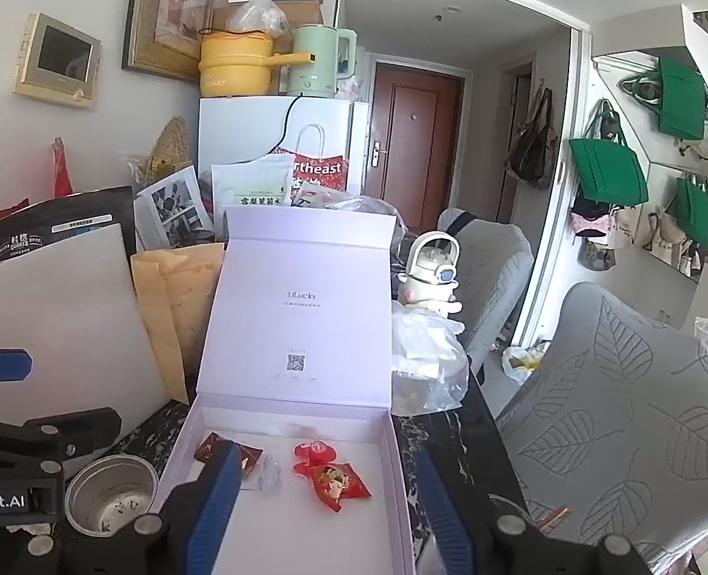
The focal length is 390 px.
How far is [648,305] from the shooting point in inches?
72.40

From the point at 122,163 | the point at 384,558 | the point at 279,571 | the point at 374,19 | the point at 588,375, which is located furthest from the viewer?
the point at 374,19

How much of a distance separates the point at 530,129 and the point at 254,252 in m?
2.25

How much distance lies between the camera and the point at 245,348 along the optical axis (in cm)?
43.7

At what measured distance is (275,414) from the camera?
418 mm

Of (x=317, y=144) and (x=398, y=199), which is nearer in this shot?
(x=317, y=144)

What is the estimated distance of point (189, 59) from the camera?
37.44 inches

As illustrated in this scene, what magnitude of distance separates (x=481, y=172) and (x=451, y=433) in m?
3.42

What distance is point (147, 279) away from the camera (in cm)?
40.4

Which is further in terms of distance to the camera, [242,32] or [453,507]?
[242,32]

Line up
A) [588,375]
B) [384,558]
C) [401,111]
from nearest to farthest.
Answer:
[384,558] → [588,375] → [401,111]

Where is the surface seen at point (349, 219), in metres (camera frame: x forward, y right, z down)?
(0.509, -0.005, -0.091)

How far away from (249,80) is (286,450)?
3.410 feet

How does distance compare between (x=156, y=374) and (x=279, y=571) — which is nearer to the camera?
(x=279, y=571)

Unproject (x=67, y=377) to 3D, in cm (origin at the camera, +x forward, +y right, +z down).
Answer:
(32.0, -30.7, 8.5)

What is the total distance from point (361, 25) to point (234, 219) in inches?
117.94

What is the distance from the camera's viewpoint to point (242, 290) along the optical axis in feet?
1.57

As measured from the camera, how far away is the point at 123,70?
0.69 m

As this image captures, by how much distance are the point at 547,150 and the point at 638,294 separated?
3.395 ft

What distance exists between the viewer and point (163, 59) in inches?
31.64

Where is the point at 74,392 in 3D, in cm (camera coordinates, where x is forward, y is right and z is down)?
(32.7, -30.5, 10.3)

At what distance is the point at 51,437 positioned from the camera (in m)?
0.10

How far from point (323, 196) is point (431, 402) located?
2.383ft
